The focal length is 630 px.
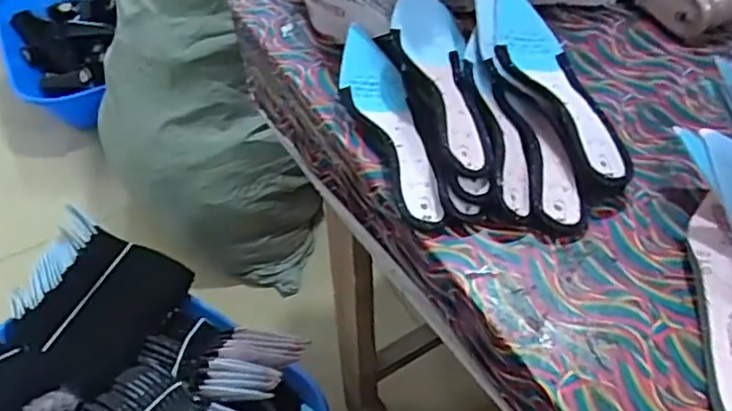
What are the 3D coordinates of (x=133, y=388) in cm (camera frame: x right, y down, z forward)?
(-32.5, 25.7, 87.8)

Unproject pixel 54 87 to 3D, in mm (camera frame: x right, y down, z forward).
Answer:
(-782, -295, 1573)

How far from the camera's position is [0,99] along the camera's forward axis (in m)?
1.74

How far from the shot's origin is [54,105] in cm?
156.1

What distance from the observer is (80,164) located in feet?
5.06

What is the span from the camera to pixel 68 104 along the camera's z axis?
61.51 inches

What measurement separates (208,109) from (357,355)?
532 mm

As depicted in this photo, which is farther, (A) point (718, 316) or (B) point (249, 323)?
(B) point (249, 323)

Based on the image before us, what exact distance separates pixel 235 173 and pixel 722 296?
34.12 inches

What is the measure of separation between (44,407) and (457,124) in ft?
2.38

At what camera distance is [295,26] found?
0.72 metres

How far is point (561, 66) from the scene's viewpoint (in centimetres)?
60.0

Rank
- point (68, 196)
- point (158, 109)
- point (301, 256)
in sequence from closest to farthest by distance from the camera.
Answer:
point (158, 109), point (301, 256), point (68, 196)

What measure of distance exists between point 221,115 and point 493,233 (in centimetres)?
76.0

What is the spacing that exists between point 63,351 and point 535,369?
784mm

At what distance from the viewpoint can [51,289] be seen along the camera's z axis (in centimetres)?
99.0

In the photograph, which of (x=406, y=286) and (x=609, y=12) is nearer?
(x=406, y=286)

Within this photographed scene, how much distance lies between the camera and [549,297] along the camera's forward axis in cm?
46.8

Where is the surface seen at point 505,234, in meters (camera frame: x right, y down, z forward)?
(0.113, 0.024, 0.510)

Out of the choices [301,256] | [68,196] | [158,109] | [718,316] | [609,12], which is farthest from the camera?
[68,196]

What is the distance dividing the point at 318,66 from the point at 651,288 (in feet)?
1.28

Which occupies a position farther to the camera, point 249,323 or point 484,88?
point 249,323

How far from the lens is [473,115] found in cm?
55.1
